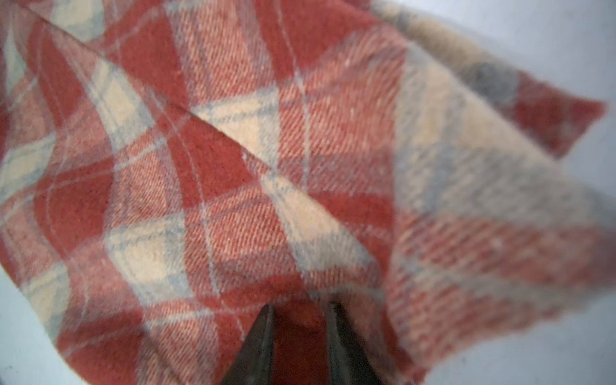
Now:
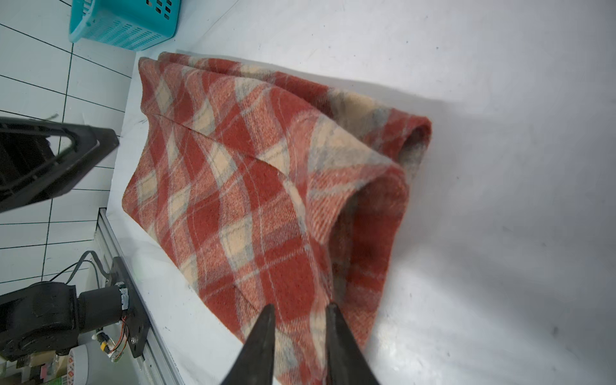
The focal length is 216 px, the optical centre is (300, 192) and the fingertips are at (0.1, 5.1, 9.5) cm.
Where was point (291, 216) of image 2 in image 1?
[276, 239]
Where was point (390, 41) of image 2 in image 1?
out of view
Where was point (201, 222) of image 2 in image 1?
[64, 212]
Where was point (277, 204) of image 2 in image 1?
[240, 207]
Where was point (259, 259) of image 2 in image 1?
[208, 302]
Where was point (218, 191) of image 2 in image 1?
[112, 157]
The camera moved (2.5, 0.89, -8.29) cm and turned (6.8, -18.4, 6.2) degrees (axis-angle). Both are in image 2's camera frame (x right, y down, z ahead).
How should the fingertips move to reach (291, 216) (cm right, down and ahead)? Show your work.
Same point in image 1: (276, 239)
Lens distortion: small
Corrected for the turn = (276, 239) rotated by (-6.8, 18.4, -6.2) degrees = (354, 267)
Shift in x = 354 − 291 = 63 px
Pixels from centre = 354 − 300 = 54 px
Depth = (focal length × move right − pixels from centre × move ahead) ÷ shift = (216 × 2.5 − 54 × (-8.29)) ÷ 63 = (540 − (-447.66)) ÷ 63 = 987.66 ÷ 63 = 15.7 cm
Right of the camera = (x − centre x) × depth ÷ focal length = (291 − 300) × 15.7 ÷ 216 = -0.7 cm
Down from the camera = (y − centre y) × depth ÷ focal length = (216 − 192) × 15.7 ÷ 216 = 1.7 cm
From the fingertips = (right, down, depth) − fingertips = (-0.7, 1.7, 15.7) − (0.1, 5.1, 9.5) = (-0.8, -3.4, 6.2) cm
Would closing now pinch that exact spot? no
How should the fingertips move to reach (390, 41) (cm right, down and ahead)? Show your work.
Same point in image 1: out of view, so can't triangulate
Depth by eye ≈ 15.1 cm
Right of the camera ≈ 6.3 cm
Down from the camera ≈ -9.9 cm
From the fingertips = (right, down, depth) − fingertips = (6.3, -9.9, 15.1) − (0.1, 5.1, 9.5) = (6.2, -15.0, 5.6) cm
Would closing now pinch that exact spot? no
